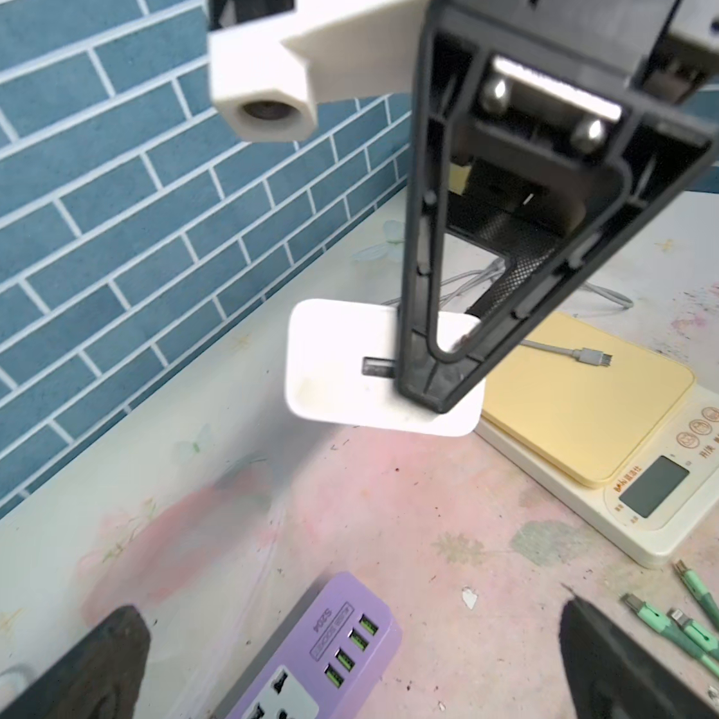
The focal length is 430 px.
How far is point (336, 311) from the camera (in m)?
0.114
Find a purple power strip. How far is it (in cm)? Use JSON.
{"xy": [337, 650], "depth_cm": 25.2}
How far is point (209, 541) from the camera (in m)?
0.353
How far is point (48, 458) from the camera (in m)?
0.455
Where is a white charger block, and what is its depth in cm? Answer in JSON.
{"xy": [341, 334], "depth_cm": 11.5}
